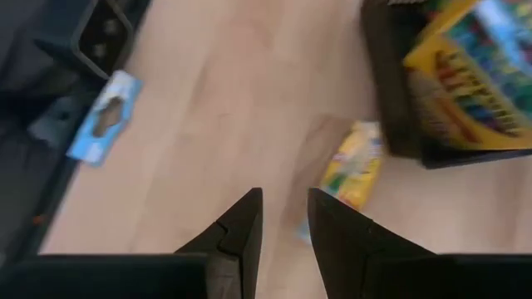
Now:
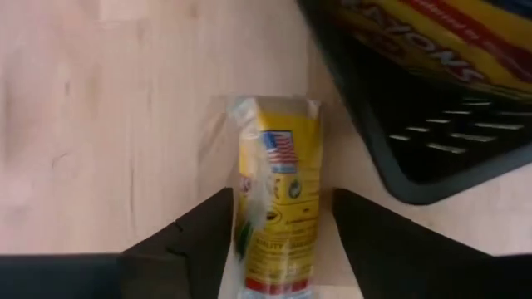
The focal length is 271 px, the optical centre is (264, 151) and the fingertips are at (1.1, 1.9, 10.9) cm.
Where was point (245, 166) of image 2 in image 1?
[346, 148]
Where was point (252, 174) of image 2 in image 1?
[350, 152]
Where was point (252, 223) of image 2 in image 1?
[345, 174]
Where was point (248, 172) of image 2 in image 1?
[347, 151]
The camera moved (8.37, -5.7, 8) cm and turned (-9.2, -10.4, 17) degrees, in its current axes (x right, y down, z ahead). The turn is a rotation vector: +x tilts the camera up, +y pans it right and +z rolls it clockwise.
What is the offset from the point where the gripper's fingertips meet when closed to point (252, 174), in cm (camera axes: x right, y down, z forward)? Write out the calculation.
Same point in image 1: (350, 152)
Lens distortion: small
Corrected for the turn = (350, 152) rotated by (9.2, 10.4, -17) degrees = (399, 71)
Disparity in x = 399 − 252 = 147 px
Pixels from centre = 399 − 264 = 135 px
Depth = (focal length × move right − pixels from centre × move ahead) / disparity = (271 × 8.37 − 135 × 8) / 147 = (2268.27 − 1080) / 147 = 1188.27 / 147 = 8.1 cm
Right of the camera = (x − centre x) × depth / focal length = (252 − 264) × 8.1 / 271 = -0.4 cm
Down from the camera = (y − centre y) × depth / focal length = (174 − 151) × 8.1 / 271 = 0.7 cm
From the fingertips = (right, down, depth) − fingertips = (-0.4, 0.7, 8.1) − (1.1, 1.9, 10.9) = (-1.5, -1.2, -2.8) cm
Between the fingers? no
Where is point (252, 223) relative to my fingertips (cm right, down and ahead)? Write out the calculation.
Same point in image 1: (345, 174)
Lens distortion: small
Corrected for the turn = (345, 174) rotated by (9.2, 10.4, -17) degrees = (399, 97)
Disparity in x = 399 − 252 = 147 px
Pixels from centre = 399 − 264 = 135 px
Depth = (focal length × move right − pixels from centre × move ahead) / disparity = (271 × 8.37 − 135 × 8) / 147 = (2268.27 − 1080) / 147 = 1188.27 / 147 = 8.1 cm
Right of the camera = (x − centre x) × depth / focal length = (252 − 264) × 8.1 / 271 = -0.4 cm
Down from the camera = (y − centre y) × depth / focal length = (223 − 151) × 8.1 / 271 = 2.2 cm
From the fingertips = (right, down, depth) − fingertips = (-0.4, 2.2, 8.1) − (1.1, 1.9, 10.9) = (-1.5, 0.3, -2.8) cm
Between the fingers? maybe
